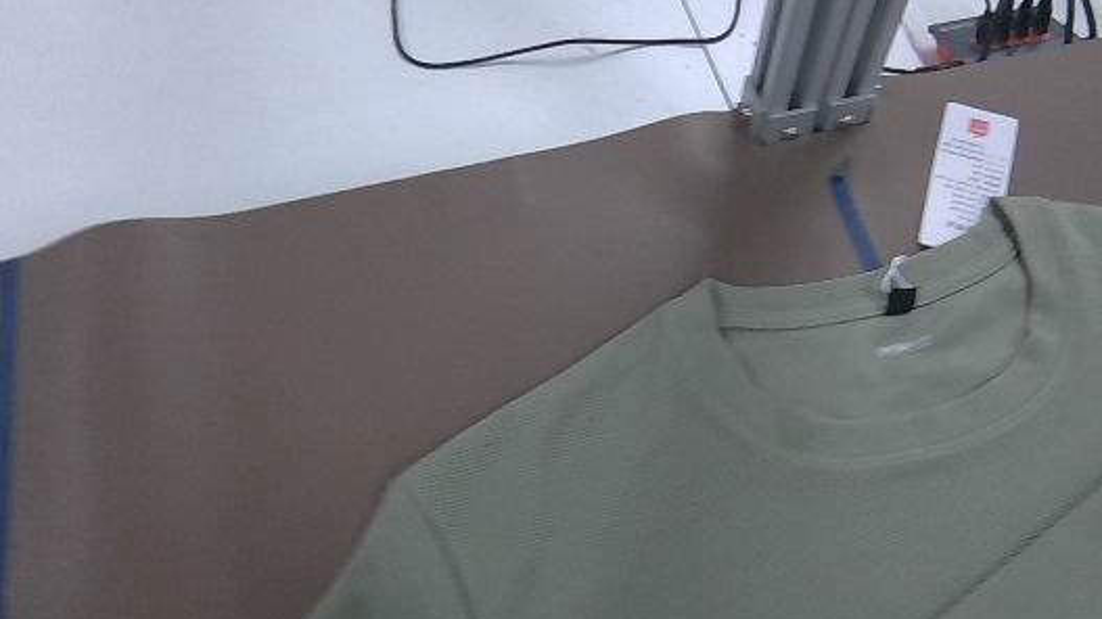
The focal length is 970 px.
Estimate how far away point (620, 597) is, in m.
0.39
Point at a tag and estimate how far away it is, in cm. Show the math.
Pixel: (977, 139)
Endpoints: (931, 172), (1007, 187)
Span in pixels = √((1007 - 931)² + (187 - 172)²) = 77 px
Actual span ≈ 4.1 cm
Depth = focal length × actual span / span in pixels = 970 × 4.1 / 77 = 51.6 cm
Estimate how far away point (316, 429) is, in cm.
42.1
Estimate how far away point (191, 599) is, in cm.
38.2
